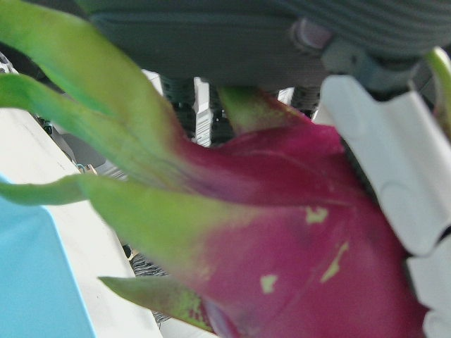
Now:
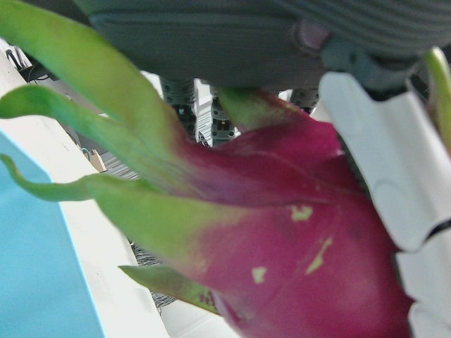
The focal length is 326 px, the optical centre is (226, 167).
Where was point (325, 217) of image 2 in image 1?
moved
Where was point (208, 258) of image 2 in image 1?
moved
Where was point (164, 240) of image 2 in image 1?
moved
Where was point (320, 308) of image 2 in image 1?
moved
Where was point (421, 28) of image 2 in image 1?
on the gripper
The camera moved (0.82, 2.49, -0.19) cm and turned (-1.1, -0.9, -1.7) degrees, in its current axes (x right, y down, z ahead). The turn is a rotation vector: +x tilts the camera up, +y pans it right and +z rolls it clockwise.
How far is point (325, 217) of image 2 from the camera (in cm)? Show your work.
Match in image 1: it moved, so can't triangulate
Depth by eye ≈ 8.2 cm
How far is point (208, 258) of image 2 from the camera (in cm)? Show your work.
Match in image 1: it moved, so can't triangulate
Depth by eye ≈ 8.6 cm
